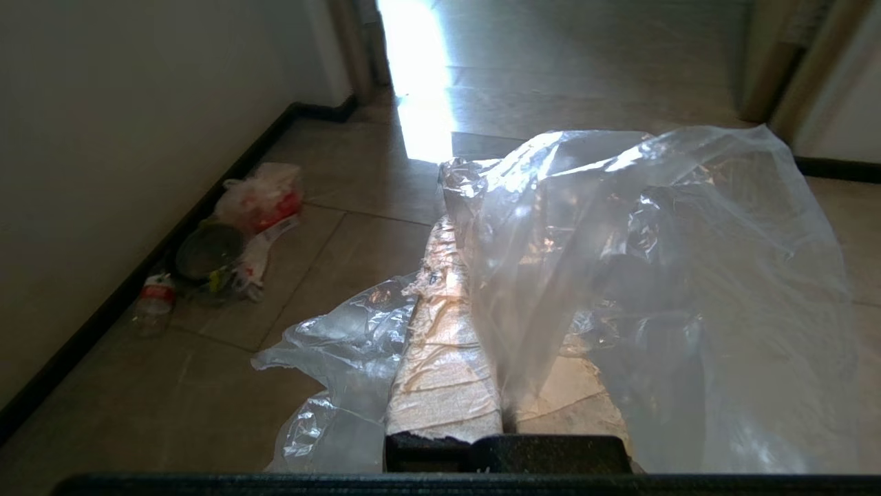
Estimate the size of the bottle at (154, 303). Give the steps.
Real span ≈ 14.7 cm
Edge pixels: (146, 336), (163, 269)
Span in pixels = sqrt((163 - 146)^2 + (336 - 269)^2) = 69 px
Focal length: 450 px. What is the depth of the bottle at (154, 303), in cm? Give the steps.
Depth = focal length * real span / span in pixels = 450 * 14.7 / 69 = 95.9 cm
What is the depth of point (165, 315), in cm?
94.9
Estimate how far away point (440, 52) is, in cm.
167.0
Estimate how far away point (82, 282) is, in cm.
90.5
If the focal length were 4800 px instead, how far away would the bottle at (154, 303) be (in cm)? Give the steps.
Depth = focal length * real span / span in pixels = 4800 * 14.7 / 69 = 1022.6 cm
